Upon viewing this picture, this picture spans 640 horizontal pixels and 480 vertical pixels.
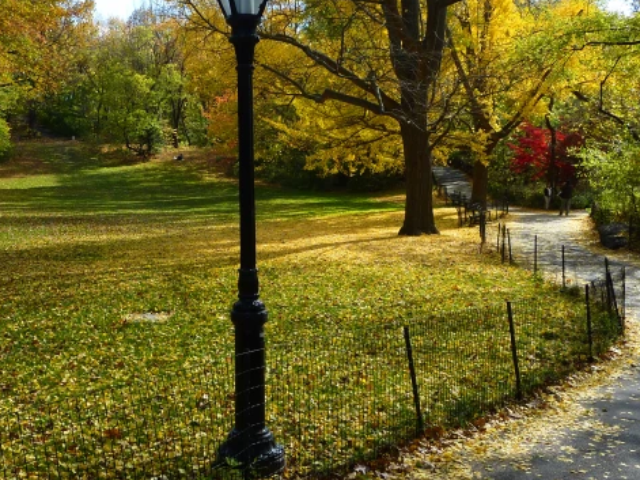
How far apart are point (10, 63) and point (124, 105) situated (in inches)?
1454

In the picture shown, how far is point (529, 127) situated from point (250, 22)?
98.5 ft

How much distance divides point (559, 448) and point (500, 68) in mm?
18702

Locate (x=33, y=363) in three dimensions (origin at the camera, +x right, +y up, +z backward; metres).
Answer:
(-3.99, -1.72, -9.68)

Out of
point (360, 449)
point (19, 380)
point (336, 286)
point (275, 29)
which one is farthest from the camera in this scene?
point (275, 29)

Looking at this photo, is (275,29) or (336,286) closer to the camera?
(336,286)

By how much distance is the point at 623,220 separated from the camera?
22.6 metres

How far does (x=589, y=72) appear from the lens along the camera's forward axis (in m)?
26.6

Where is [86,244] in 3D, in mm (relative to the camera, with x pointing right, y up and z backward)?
(-7427, -127, -22132)

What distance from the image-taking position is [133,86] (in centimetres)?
5969

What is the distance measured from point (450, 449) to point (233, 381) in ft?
9.59

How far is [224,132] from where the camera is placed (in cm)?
3839

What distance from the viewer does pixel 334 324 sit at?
38.4ft

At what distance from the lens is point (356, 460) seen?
6.86 meters

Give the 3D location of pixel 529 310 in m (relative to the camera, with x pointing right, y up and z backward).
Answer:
(3.67, -1.24, -12.73)

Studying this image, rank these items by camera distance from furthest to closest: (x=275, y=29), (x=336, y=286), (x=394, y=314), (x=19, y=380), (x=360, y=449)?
(x=275, y=29) → (x=336, y=286) → (x=394, y=314) → (x=19, y=380) → (x=360, y=449)

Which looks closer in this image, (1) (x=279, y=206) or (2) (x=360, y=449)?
(2) (x=360, y=449)

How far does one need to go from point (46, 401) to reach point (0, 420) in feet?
2.01

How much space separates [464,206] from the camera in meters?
31.5

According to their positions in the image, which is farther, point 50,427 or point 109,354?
point 109,354

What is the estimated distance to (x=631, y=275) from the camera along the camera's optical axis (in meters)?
17.5

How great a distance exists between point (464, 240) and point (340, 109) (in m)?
6.19

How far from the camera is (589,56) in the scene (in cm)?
2464
